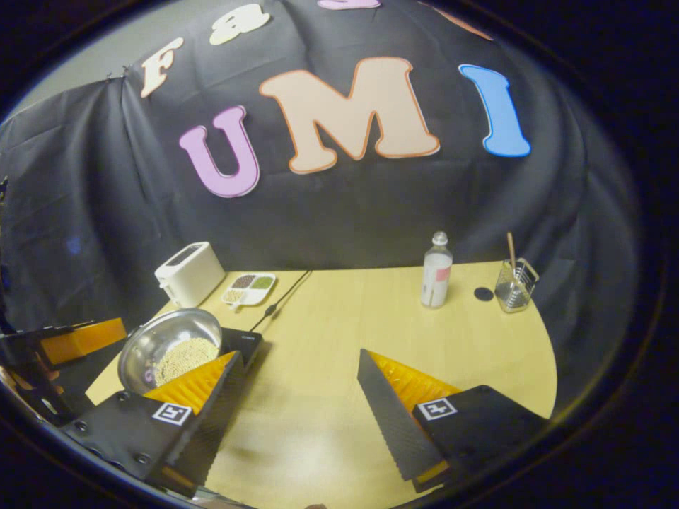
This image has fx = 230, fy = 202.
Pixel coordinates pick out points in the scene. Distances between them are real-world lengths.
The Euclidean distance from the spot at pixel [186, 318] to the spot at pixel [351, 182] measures 53.8cm.
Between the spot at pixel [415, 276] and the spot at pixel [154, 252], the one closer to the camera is the spot at pixel [415, 276].
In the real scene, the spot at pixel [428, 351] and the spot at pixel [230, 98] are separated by 83.8cm, point to point.
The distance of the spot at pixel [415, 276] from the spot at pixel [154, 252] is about 103.5cm.
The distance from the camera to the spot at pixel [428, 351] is 39.2cm.
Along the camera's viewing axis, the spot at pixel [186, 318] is 39.7cm out.
